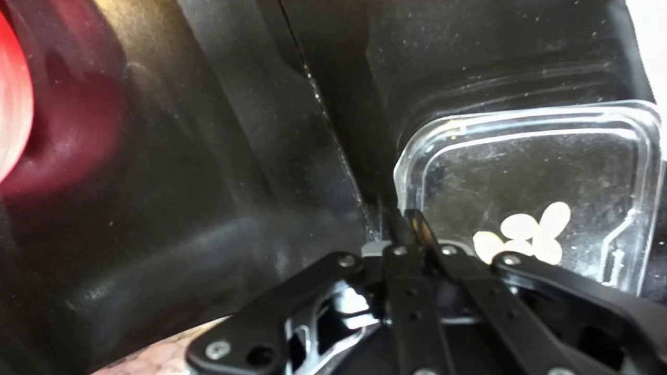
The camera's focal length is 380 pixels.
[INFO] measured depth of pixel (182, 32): 148 mm.
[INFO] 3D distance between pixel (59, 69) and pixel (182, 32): 49 mm.
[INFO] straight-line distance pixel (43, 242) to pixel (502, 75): 213 mm.
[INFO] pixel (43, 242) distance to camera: 167 mm.
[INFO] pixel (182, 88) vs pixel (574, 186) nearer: Pixel (182, 88).
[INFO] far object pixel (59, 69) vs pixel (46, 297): Pixel (46, 297).
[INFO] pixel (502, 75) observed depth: 167 mm.
